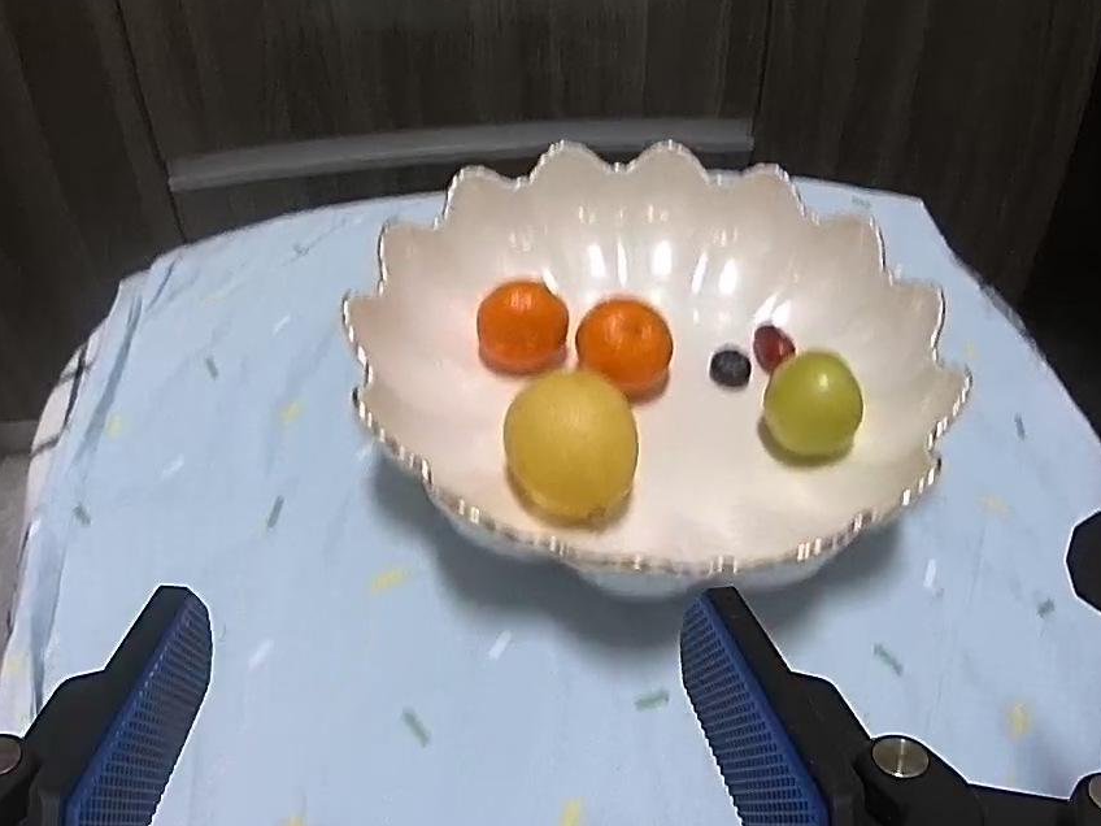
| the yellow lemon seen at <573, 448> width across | 5.2 centimeters. |
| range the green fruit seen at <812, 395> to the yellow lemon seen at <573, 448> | 11.2 centimeters. |
